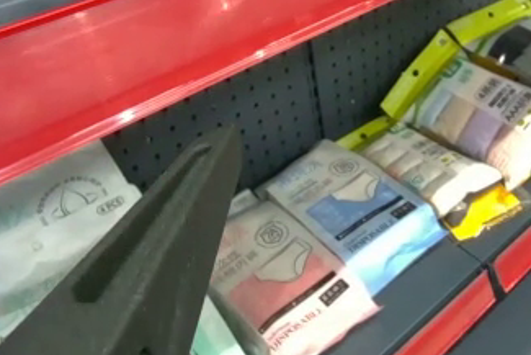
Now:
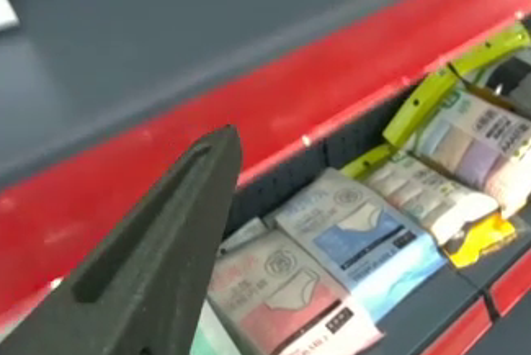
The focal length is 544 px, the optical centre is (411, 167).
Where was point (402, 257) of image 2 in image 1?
[401, 228]
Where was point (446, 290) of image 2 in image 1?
[448, 263]
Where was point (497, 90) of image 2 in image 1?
[500, 59]
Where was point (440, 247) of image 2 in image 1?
[440, 219]
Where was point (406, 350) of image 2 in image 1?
[405, 325]
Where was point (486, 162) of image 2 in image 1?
[489, 132]
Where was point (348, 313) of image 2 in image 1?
[343, 285]
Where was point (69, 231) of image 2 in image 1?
out of view
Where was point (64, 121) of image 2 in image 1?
out of view
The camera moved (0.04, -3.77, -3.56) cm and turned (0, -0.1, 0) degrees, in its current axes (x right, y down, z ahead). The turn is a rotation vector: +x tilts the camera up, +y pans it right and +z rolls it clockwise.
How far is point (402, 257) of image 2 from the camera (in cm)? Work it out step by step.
Same point in image 1: (401, 228)
Lens distortion: small
Corrected for the turn = (401, 228) rotated by (0, 0.1, 0) degrees = (402, 228)
Parallax in y = 228 - 257 = -29 px
Pixels from centre = 228 - 167 = 61 px
Depth = (focal length × move down - pixels from centre × move ahead) / parallax = (544 × (-3.77) - 61 × (-3.56)) / (-29) = (-2050.88 - (-217.16)) / (-29) = -1833.72 / (-29) = 63.2 cm
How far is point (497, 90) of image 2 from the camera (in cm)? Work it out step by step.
Same point in image 1: (500, 59)
Lens distortion: small
Corrected for the turn = (500, 59) rotated by (0, 0.1, 0) degrees = (501, 59)
Parallax in y = 59 - 90 = -31 px
Pixels from centre = 59 - 167 = -108 px
Depth = (focal length × move down - pixels from centre × move ahead) / parallax = (544 × (-3.77) - (-108) × (-3.56)) / (-31) = (-2050.88 - 384.48) / (-31) = -2435.36 / (-31) = 78.6 cm
